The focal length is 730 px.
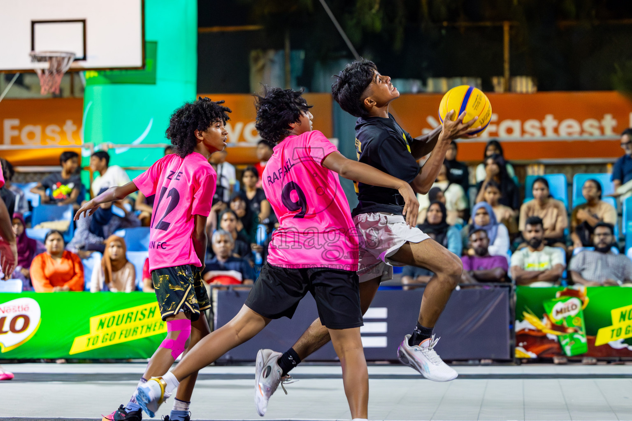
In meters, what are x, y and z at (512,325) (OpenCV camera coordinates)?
(2.58, 1.52, 9.57)

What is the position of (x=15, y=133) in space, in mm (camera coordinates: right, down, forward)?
(-7096, -1821, 17141)

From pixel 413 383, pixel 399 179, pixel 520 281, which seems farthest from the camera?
pixel 520 281

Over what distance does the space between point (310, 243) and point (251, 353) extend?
5760mm

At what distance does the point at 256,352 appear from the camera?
9734mm

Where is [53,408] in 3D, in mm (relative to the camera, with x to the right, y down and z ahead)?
(-2176, 1644, 6023)

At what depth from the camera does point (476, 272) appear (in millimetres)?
10328

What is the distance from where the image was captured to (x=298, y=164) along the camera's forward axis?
4422 millimetres

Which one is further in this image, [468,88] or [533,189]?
[533,189]

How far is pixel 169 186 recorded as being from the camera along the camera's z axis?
16.2 ft

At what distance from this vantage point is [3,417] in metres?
5.31

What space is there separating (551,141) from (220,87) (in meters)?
7.56

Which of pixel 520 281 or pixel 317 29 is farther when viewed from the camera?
pixel 317 29

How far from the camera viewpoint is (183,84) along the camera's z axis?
1595 centimetres

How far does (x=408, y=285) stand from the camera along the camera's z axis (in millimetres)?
9484

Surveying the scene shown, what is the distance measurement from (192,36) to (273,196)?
12584mm

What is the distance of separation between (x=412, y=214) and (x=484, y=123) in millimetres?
939

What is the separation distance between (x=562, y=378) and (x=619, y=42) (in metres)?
10.5

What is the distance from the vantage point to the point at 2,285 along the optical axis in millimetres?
11086

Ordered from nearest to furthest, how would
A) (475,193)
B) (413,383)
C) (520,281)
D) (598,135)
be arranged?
(413,383)
(520,281)
(475,193)
(598,135)

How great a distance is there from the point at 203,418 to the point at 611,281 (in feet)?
23.5

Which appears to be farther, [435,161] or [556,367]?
[556,367]

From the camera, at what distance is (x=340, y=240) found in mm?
4379
